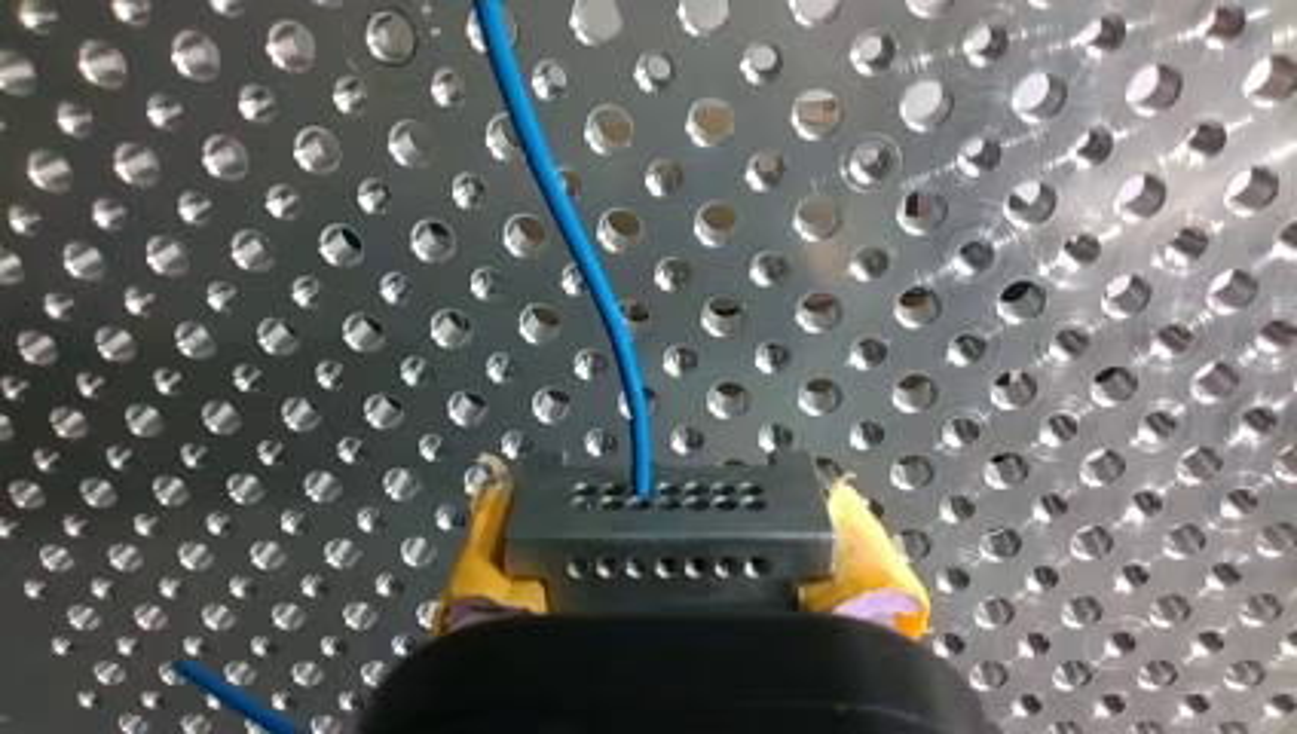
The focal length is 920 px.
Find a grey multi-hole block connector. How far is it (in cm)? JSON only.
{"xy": [714, 542], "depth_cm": 11.2}
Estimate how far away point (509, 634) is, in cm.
7.9
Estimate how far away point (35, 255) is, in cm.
20.5
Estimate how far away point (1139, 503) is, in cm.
20.8
